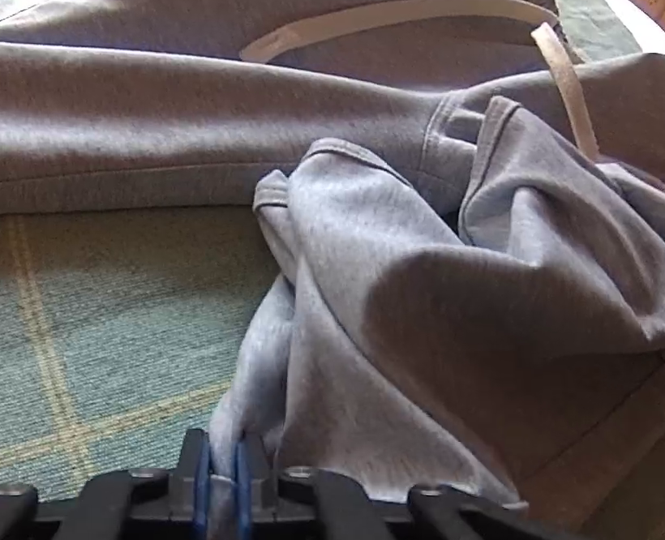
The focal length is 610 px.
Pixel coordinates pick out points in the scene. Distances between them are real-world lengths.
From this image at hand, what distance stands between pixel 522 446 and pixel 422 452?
7.0 centimetres

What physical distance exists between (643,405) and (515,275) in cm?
12.1

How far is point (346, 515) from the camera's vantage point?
0.273 feet

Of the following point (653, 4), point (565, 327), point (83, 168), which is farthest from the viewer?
point (653, 4)

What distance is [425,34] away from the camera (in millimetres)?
371

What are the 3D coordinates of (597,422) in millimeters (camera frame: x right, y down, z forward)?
(110, 59, 225)

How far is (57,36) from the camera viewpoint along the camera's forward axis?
0.28 metres

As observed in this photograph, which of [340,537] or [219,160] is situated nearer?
[340,537]

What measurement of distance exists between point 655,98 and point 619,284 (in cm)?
20.8

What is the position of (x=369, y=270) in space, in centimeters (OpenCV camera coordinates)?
(1.0, 0.0, 16.1)

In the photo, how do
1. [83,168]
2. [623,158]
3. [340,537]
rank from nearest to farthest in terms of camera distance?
1. [340,537]
2. [83,168]
3. [623,158]

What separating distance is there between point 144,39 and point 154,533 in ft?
0.88

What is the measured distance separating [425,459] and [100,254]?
0.16 metres

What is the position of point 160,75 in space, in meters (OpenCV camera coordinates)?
(-0.077, -0.092, 0.265)

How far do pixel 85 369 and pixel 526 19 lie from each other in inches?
14.88

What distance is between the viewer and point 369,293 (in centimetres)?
15.8

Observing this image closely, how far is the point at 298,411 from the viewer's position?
5.93 inches

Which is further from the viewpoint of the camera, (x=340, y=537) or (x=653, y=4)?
(x=653, y=4)

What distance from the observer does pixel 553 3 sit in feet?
1.38

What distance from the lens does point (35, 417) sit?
0.18 m

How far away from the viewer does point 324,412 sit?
15.1 centimetres

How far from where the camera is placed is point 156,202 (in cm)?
25.2

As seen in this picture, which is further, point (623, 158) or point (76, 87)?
point (623, 158)
